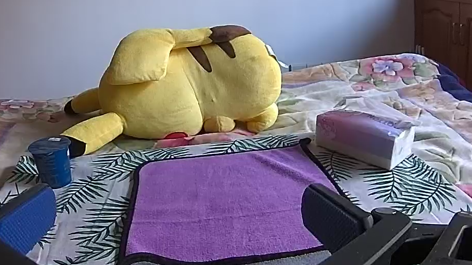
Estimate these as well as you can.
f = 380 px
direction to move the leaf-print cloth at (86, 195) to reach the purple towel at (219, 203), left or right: right
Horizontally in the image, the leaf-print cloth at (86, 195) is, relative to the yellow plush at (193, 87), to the left.
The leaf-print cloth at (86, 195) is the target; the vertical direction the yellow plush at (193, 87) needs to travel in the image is down.
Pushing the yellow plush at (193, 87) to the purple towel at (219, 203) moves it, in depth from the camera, closer
